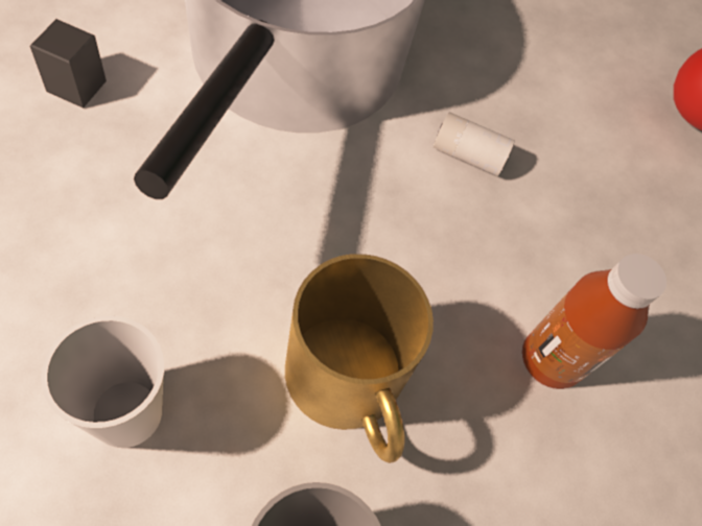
Query: Which sits in front relative to the camera, the bottle at 593,321 or the block at 69,63? Format: JSON
Result: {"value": "bottle"}
Query: Compute the depth of the battery at 473,143 in camera coordinates. In inches, please. Format: JSON
Result: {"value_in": 23.1}
Query: Which one is less deep in the scene, the mug at 357,340 or point 701,75? Format: JSON
Result: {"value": "mug at 357,340"}
Query: Can you tell how far point 401,307 is from the camera? In inches, please. Format: JSON
Result: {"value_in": 18.5}
Query: what is distance of point 84,352 to the camera
In inches, please. Format: JSON
Result: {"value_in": 16.9}
Query: From this vantage point, how far off is point 271,235? In inches, please. Format: JSON
Result: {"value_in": 21.8}
